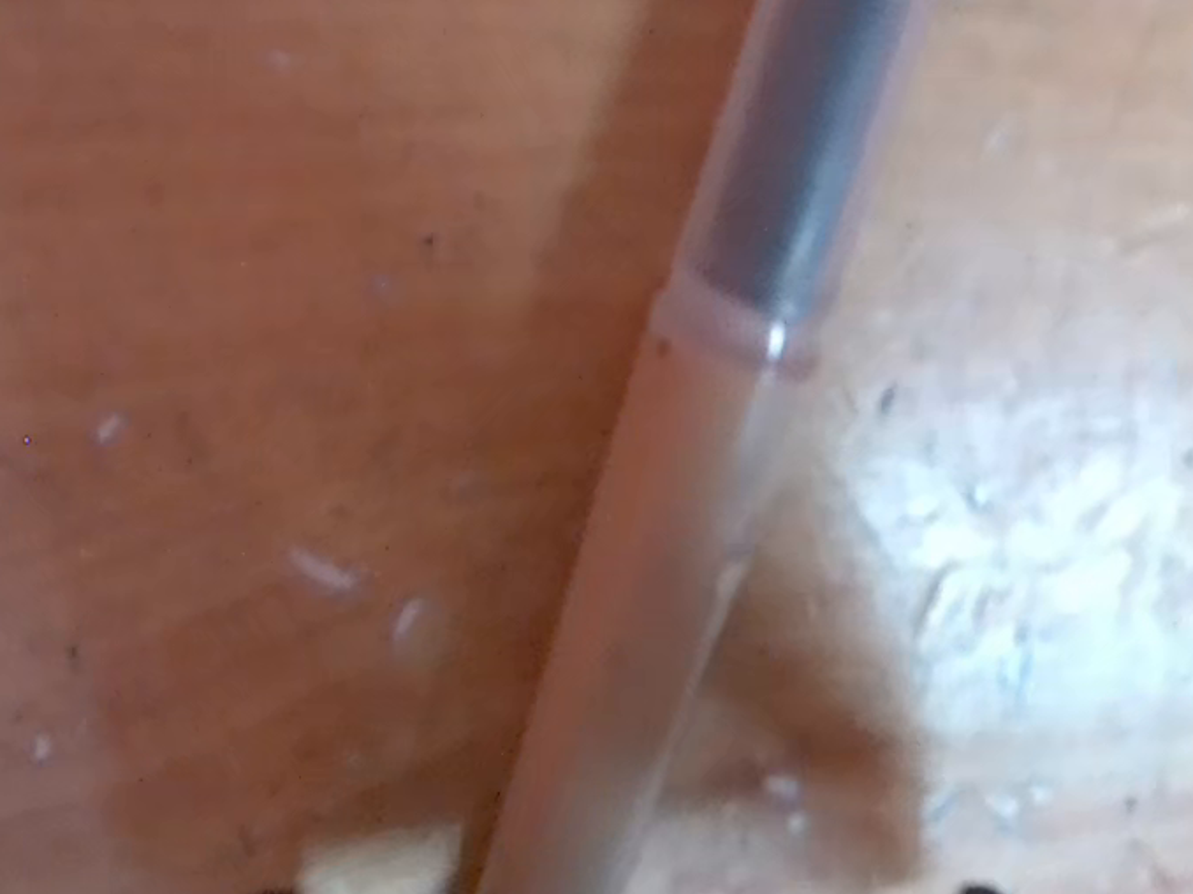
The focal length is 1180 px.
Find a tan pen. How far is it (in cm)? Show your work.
Pixel: (697, 444)
Opposite edges: (623, 405), (780, 454)
Size in pixels = √((780 - 623)² + (454 - 405)²) = 164 px
Real size ≈ 1.2 cm
Distance from the camera = focal length × real size / size in pixels = 1180 × 1.2 / 164 = 8.6 cm
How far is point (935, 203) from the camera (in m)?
0.083
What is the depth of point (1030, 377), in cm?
8.8
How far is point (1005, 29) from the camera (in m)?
0.080
